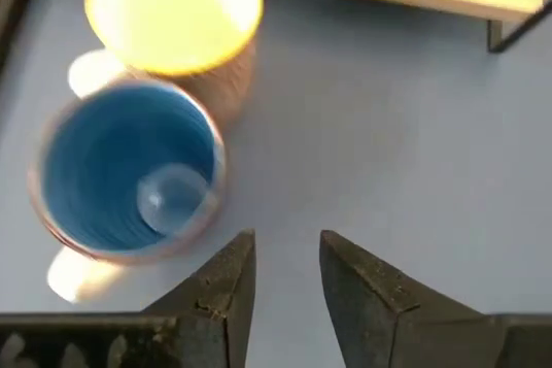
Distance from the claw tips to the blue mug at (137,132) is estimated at 5 inches.
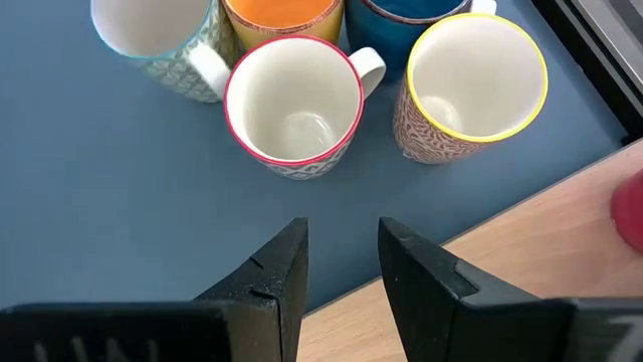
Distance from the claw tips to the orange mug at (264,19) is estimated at 7 inches.
